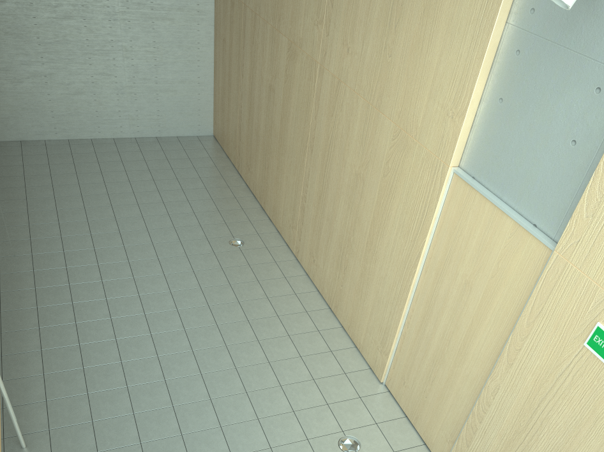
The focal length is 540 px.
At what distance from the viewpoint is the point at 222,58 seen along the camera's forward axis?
8.62 metres

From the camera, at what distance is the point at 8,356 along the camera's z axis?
4.59 meters

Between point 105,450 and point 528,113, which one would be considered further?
point 105,450

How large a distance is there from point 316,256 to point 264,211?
5.56ft

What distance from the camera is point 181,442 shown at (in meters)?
3.98

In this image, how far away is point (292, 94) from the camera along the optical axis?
20.8 ft

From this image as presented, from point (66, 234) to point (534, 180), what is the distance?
16.8 feet

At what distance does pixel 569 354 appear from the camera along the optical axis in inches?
115

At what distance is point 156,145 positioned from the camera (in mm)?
8934

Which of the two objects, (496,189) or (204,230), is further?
(204,230)

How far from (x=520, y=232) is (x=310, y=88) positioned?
312 centimetres

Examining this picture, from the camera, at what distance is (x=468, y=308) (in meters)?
3.75

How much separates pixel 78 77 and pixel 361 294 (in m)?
5.58

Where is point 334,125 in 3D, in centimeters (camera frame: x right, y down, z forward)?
(30, -87, 545)

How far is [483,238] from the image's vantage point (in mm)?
3626

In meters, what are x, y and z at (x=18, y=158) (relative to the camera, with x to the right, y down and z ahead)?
(-3.89, -0.88, 7.96)

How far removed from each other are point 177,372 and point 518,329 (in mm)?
2867

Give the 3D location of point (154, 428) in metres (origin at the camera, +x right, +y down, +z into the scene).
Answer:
(-1.18, 1.57, 4.07)

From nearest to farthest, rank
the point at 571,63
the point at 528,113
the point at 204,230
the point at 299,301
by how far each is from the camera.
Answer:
the point at 571,63, the point at 528,113, the point at 299,301, the point at 204,230

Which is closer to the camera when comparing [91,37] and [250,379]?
[250,379]

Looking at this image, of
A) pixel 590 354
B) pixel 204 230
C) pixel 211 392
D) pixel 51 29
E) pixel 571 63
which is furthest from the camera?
pixel 51 29

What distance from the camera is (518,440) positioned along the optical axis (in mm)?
3246

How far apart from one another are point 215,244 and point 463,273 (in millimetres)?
3544
